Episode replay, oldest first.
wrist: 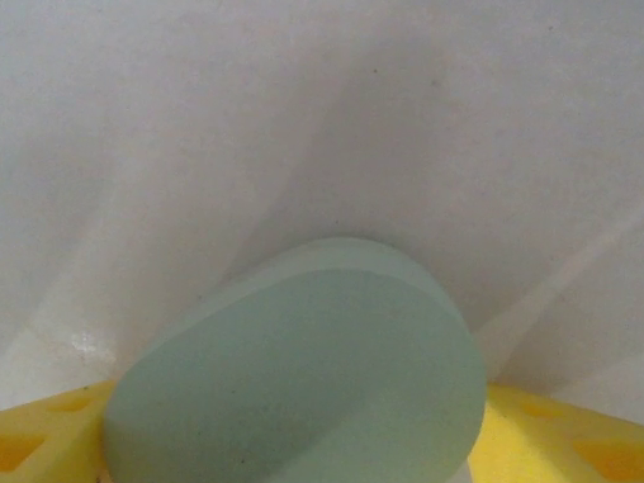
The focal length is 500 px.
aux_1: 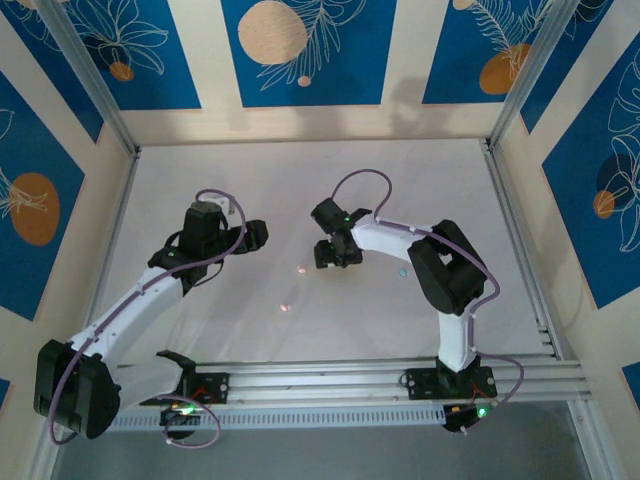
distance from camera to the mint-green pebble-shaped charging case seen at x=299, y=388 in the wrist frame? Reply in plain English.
Roughly 7.5 cm from the viewpoint.

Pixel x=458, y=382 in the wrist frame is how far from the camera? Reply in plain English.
Close to 7.6 cm.

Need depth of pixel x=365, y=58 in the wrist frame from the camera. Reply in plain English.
Estimated at 8.0 cm.

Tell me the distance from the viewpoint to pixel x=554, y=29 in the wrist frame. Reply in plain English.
About 7.8 cm.

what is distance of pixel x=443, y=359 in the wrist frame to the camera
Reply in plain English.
Looks like 7.5 cm.

